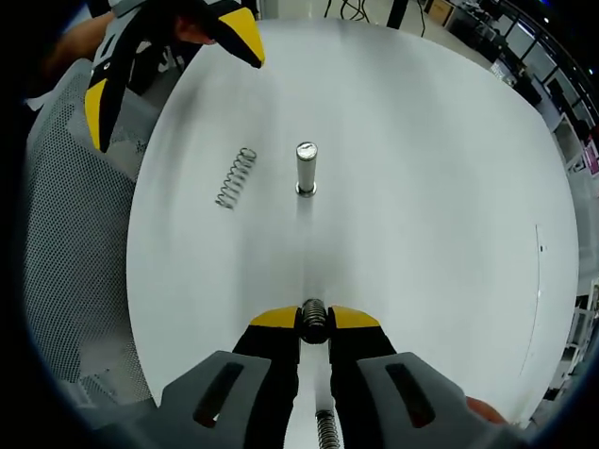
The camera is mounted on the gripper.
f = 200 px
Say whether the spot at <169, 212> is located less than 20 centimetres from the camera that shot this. Yes.
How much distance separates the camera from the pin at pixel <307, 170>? 11.7 centimetres.
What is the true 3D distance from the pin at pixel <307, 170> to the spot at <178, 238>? 12.4 centimetres.
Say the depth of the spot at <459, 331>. 12.5 centimetres.
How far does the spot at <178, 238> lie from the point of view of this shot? 15.2 centimetres.
